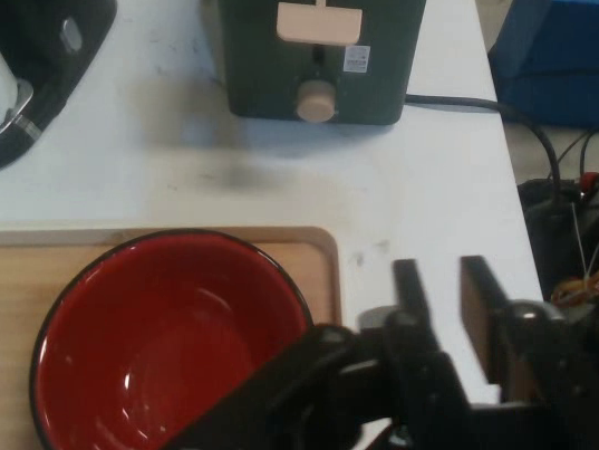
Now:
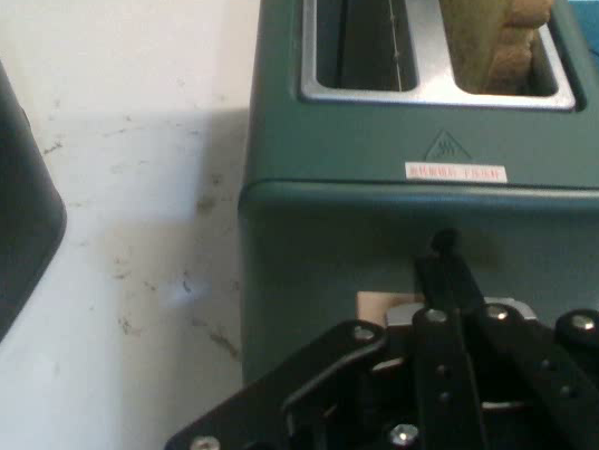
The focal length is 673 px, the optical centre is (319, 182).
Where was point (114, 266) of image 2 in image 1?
[150, 35]
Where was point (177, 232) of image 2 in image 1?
[189, 16]
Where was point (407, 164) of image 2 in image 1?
out of view
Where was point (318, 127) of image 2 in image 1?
out of view
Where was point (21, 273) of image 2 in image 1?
[93, 33]
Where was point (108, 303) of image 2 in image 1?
[147, 56]
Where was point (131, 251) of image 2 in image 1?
[159, 26]
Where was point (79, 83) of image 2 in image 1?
out of view
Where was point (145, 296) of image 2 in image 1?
[169, 53]
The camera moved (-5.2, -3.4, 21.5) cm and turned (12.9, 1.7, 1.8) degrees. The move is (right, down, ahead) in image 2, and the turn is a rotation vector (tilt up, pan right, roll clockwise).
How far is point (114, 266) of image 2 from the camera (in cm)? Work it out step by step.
In image 1: (150, 35)
Lens distortion: small
With the camera's turn undone = (150, 35) rotated by (-12.9, -1.7, -1.8) degrees = (130, 194)
Parallax in y = 194 - 266 = -72 px
Pixels from centre = 194 - 182 = 12 px
Depth = (focal length * move down - pixels from centre * move ahead) / parallax = (673 * (-3.4) - 12 * 21.5) / (-72) = (-2288.2 - 258) / (-72) = -2546.2 / (-72) = 35.4 cm
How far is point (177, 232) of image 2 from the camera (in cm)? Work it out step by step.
In image 1: (189, 16)
Lens distortion: small
With the camera's turn undone = (189, 16) rotated by (-12.9, -1.7, -1.8) degrees = (169, 175)
Parallax in y = 175 - 232 = -57 px
Pixels from centre = 175 - 182 = -7 px
Depth = (focal length * move down - pixels from centre * move ahead) / parallax = (673 * (-3.4) - (-7) * 21.5) / (-57) = (-2288.2 - (-150.5)) / (-57) = -2137.7 / (-57) = 37.5 cm
